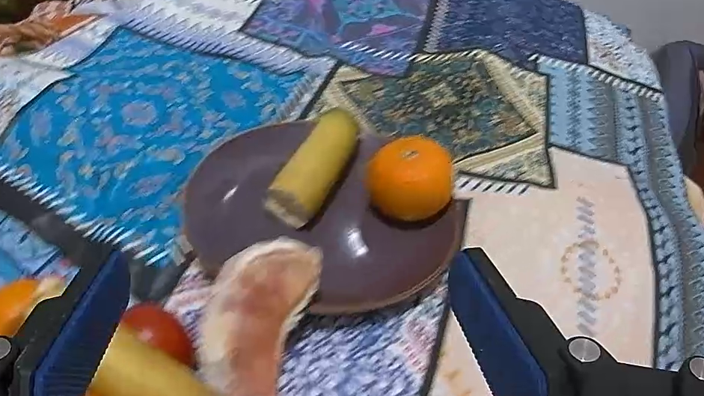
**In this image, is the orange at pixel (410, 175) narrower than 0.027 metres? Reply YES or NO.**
NO

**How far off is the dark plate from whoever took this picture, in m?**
0.290

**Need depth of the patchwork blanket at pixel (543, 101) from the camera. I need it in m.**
0.437

